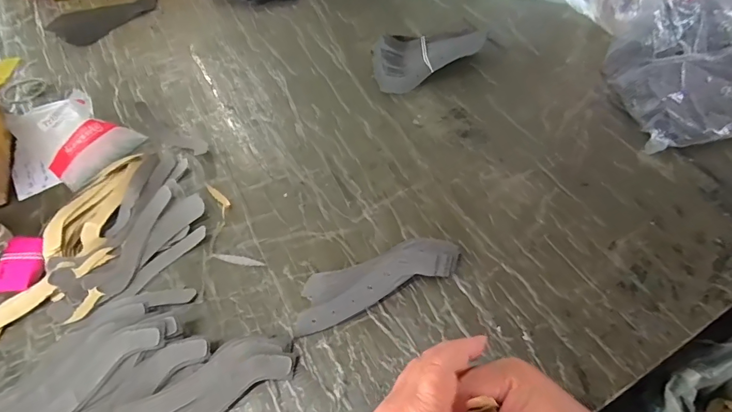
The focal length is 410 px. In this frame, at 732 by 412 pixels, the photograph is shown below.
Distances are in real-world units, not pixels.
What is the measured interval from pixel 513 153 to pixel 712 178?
238mm

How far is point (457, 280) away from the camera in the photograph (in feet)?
1.502

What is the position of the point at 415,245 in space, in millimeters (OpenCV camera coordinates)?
(57, 45, 474)

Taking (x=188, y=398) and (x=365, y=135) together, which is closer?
(x=188, y=398)

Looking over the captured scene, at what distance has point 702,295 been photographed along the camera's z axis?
0.429 m

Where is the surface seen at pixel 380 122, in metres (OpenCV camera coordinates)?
(0.021, -0.120, 0.599)

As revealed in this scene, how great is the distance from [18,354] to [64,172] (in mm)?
238

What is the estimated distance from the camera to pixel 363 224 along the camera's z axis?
1.660 feet

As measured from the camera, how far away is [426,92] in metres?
0.631

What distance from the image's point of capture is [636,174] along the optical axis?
1.714 feet

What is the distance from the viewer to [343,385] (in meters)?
0.404

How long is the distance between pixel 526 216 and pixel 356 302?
0.232 meters

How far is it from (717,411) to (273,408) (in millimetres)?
670

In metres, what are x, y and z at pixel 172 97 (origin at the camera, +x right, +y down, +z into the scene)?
(-0.302, -0.169, 0.647)

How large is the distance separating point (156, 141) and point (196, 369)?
1.108 ft

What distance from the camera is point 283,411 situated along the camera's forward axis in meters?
0.395

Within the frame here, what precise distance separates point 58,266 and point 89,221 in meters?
0.062

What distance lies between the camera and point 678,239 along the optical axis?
471mm

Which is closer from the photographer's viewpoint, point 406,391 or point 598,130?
point 406,391

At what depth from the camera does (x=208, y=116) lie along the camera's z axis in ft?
2.052

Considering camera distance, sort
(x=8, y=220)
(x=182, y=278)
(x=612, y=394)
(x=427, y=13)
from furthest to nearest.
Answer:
(x=427, y=13) → (x=8, y=220) → (x=182, y=278) → (x=612, y=394)

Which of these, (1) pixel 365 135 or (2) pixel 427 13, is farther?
(2) pixel 427 13

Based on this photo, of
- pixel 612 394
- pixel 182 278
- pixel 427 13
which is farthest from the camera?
pixel 427 13
